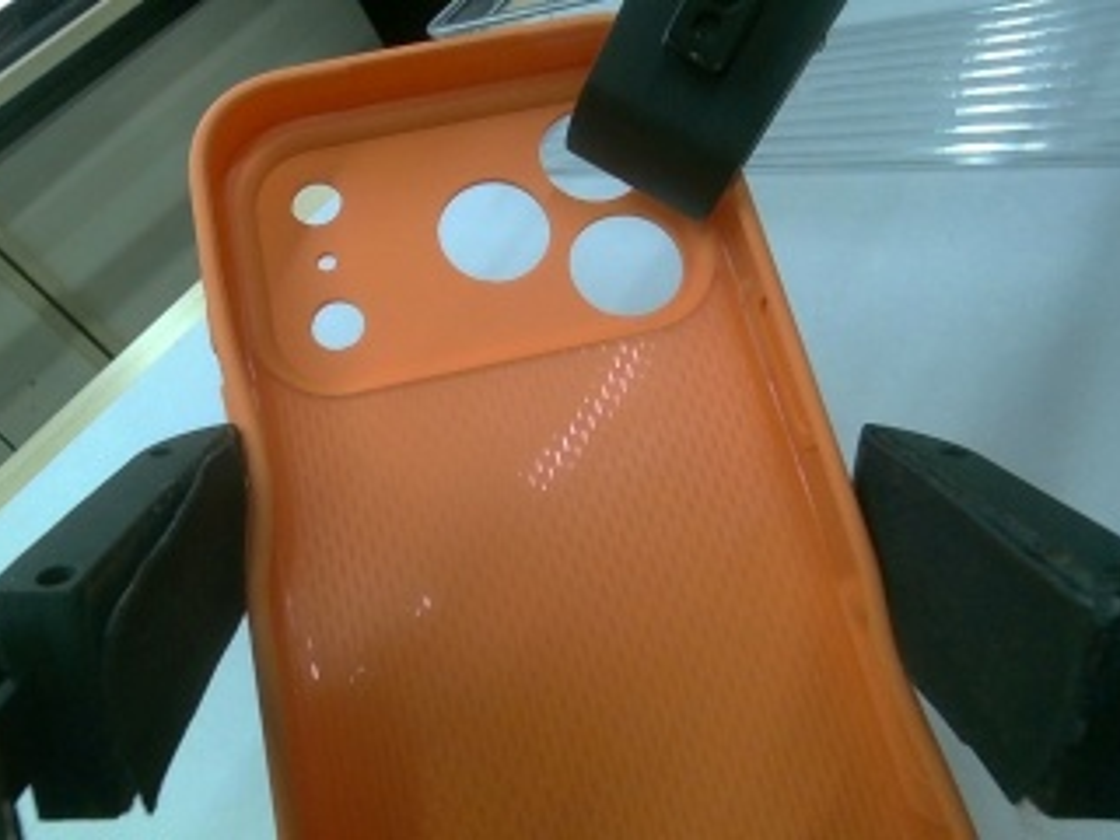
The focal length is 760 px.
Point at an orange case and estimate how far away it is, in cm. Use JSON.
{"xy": [572, 621], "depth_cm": 8.6}
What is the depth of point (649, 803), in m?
0.08
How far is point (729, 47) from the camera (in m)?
0.09
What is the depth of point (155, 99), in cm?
135.6
